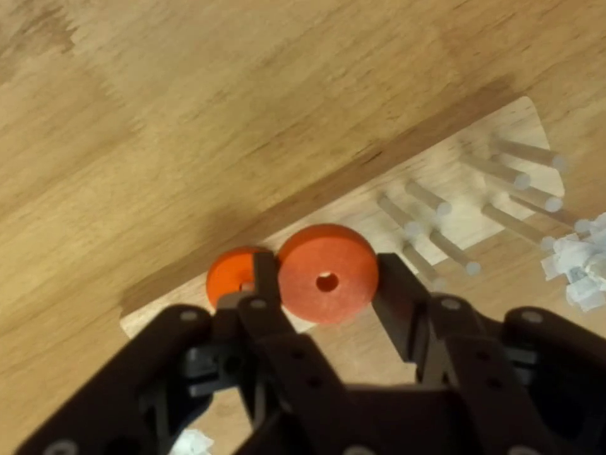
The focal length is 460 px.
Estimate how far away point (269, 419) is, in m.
0.088
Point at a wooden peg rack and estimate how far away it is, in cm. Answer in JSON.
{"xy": [459, 220], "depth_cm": 21.5}
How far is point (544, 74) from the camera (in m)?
0.207
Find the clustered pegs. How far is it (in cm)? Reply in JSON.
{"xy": [452, 252], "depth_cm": 19.8}
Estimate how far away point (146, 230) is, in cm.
22.6
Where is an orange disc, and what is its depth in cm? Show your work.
Position in the image: (328, 261)
Endpoints: (327, 223), (329, 323)
Span in the image = √((329 − 327)² + (323 − 223)²) = 100 px
Physical span ≈ 3.5 cm
Distance = focal length × physical span / span in the image = 460 × 3.5 / 100 = 16.1 cm
